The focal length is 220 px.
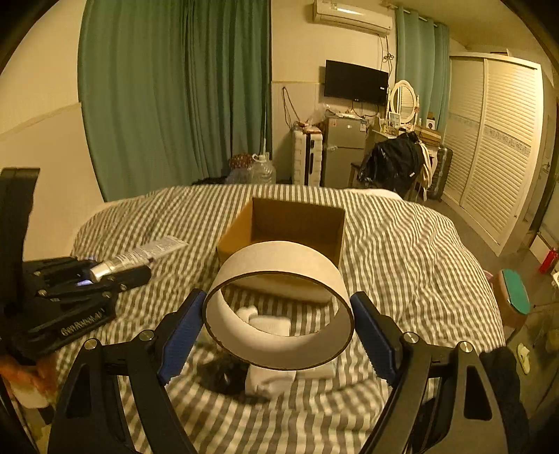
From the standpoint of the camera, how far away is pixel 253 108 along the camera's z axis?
210.0 centimetres

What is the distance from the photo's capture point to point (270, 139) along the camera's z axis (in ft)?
7.448

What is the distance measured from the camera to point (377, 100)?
6.226ft

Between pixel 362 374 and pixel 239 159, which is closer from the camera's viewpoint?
pixel 362 374

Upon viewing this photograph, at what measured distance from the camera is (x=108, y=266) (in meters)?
0.137

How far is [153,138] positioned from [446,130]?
3.296 meters

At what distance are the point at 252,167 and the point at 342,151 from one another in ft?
2.950

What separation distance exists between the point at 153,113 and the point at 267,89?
4.120 feet

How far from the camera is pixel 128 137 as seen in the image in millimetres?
1042

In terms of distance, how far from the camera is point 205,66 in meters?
1.725

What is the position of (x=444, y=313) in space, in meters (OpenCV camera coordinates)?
(0.354, 0.169, 0.340)

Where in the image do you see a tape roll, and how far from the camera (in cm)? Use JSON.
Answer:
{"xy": [280, 307], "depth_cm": 39.1}

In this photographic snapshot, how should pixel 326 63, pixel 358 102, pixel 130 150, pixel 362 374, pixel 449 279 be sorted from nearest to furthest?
pixel 362 374 → pixel 449 279 → pixel 130 150 → pixel 326 63 → pixel 358 102

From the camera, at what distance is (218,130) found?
2.212 metres

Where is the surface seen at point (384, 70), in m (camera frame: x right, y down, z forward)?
(1.200, -1.870, 1.700)

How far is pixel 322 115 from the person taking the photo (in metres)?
2.061

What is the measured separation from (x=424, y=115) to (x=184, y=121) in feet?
9.267

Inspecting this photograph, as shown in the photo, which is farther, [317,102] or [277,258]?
[317,102]
